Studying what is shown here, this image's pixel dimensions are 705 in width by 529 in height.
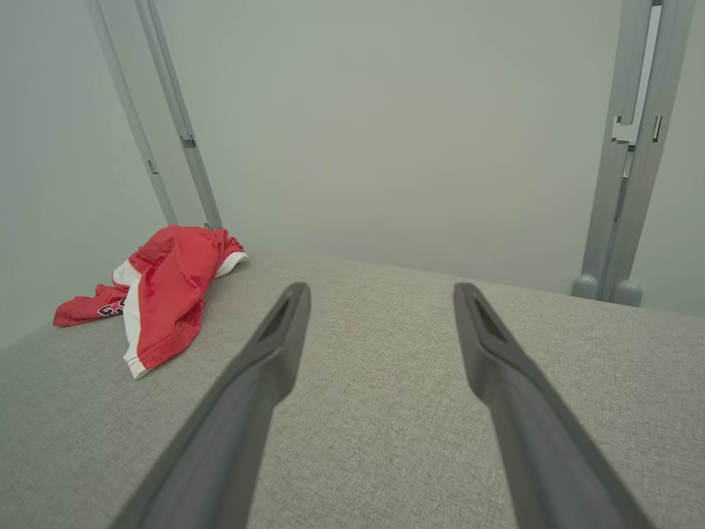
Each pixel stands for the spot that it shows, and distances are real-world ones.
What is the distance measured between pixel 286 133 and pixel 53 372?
0.627 metres

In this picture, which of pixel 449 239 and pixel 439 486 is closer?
pixel 439 486

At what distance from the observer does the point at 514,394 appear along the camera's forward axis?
0.233 feet

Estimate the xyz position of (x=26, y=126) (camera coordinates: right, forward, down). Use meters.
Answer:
(-0.638, 0.706, -0.269)

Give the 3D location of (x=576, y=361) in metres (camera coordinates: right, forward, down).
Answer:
(0.171, 0.268, 0.074)

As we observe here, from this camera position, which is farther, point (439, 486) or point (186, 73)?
point (186, 73)

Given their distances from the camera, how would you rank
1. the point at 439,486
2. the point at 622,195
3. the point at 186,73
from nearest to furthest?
the point at 439,486 → the point at 622,195 → the point at 186,73

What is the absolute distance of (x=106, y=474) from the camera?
0.246 metres

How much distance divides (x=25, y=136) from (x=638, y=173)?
3.543ft

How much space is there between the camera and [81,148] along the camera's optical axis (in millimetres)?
793

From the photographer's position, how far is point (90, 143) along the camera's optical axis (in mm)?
808

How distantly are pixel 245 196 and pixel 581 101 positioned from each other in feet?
2.597

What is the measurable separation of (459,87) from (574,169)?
22.3cm

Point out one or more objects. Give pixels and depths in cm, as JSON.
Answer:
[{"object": "garment", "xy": [167, 294], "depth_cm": 40.8}]

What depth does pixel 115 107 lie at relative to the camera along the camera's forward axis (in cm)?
83.4

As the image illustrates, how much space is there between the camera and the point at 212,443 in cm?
6.1

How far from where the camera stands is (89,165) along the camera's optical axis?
0.814 m

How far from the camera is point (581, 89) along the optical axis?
490 mm
